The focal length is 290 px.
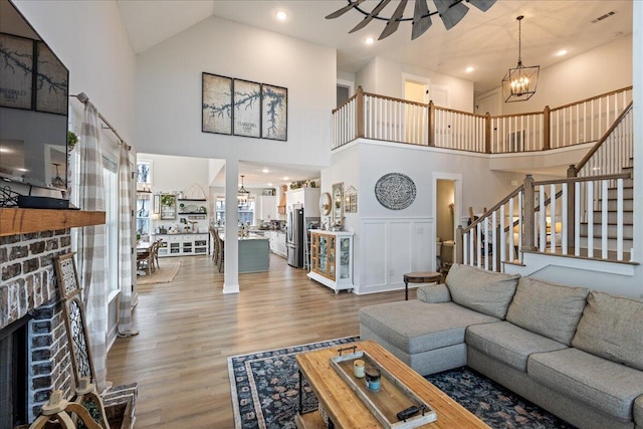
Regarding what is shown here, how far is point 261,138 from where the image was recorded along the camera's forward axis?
19.4 feet

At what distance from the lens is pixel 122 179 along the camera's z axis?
12.3ft

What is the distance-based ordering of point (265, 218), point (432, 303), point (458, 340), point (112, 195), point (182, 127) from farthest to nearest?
1. point (265, 218)
2. point (182, 127)
3. point (112, 195)
4. point (432, 303)
5. point (458, 340)

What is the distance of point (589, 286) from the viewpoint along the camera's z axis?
286cm

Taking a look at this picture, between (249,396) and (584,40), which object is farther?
(584,40)

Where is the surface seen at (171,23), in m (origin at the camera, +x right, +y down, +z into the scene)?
(-2.47, -3.14, 4.83)

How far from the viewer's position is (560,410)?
2.03 metres

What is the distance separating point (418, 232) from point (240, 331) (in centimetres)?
390

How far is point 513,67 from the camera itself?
24.7 feet

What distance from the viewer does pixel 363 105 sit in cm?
554

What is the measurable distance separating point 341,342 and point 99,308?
240 centimetres

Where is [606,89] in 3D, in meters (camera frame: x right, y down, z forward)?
(6.23, -2.73, 6.43)

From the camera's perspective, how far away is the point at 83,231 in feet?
8.25

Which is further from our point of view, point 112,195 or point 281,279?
point 281,279

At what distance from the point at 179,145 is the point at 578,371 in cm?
592

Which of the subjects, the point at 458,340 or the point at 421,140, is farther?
the point at 421,140

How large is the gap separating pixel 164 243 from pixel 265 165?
559 centimetres

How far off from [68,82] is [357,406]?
109 inches

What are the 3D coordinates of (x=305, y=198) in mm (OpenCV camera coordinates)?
(-423, -437, 7988)

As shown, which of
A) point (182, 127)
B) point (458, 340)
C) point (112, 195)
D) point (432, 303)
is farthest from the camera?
point (182, 127)

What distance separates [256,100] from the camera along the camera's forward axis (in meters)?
5.88

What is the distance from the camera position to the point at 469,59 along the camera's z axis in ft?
23.6

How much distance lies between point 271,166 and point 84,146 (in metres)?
4.22
